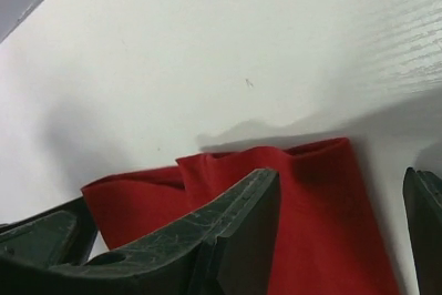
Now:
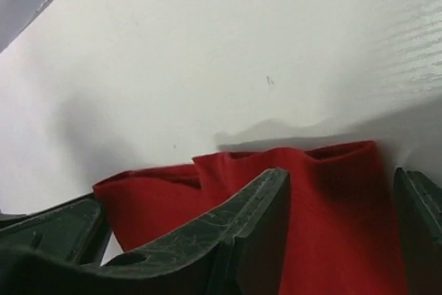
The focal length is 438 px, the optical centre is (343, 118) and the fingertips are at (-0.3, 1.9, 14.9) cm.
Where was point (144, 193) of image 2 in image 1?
[129, 195]
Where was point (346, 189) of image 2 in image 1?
[322, 184]
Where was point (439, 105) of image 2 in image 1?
[406, 102]
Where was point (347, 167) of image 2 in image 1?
[323, 163]
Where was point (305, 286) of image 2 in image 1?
[287, 281]
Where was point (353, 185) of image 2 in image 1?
[329, 180]
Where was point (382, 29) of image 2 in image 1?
[352, 31]
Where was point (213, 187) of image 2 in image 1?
[196, 188]
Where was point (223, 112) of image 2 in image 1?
[205, 114]
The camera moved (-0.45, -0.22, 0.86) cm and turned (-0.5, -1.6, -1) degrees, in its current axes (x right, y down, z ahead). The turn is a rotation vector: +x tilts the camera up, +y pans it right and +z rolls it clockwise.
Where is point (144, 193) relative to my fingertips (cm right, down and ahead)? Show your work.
Same point in image 1: (129, 195)
Lens distortion: small
Without the rotation = (129, 195) rotated by (0.5, 1.6, 1) degrees = (143, 186)
Parallax in y = 186 − 193 = -7 px, too small to triangulate
Depth ≈ 26.2 cm
Right of the camera = (x − centre x) × depth ÷ focal length = (144 − 343) × 26.2 ÷ 438 = -11.9 cm
Down from the camera = (y − centre y) × depth ÷ focal length = (193 − 118) × 26.2 ÷ 438 = 4.5 cm
Offset = (right, down, depth) − fingertips = (-11.9, 4.5, 26.2) − (-0.3, 1.9, 14.9) = (-11.6, 2.6, 11.3) cm
Between the fingers? no
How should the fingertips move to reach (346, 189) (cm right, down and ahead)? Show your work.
Same point in image 1: (322, 184)
Lens distortion: small
Without the rotation = (322, 184) rotated by (0.5, 1.6, 1) degrees = (333, 180)
Parallax in x = 333 − 346 = -13 px
Pixels from centre = 333 − 343 = -10 px
Depth = (focal length × move right − pixels from centre × move ahead) ÷ parallax = (438 × (-0.45) − (-10) × 0.86) ÷ (-13) = (-197.1 − (-8.6)) ÷ (-13) = -188.5 ÷ (-13) = 14.5 cm
Right of the camera = (x − centre x) × depth ÷ focal length = (346 − 343) × 14.5 ÷ 438 = 0.1 cm
Down from the camera = (y − centre y) × depth ÷ focal length = (189 − 118) × 14.5 ÷ 438 = 2.4 cm
Offset = (right, down, depth) − fingertips = (0.1, 2.4, 14.5) − (-0.3, 1.9, 14.9) = (0.4, 0.5, -0.4) cm
Between the fingers? yes
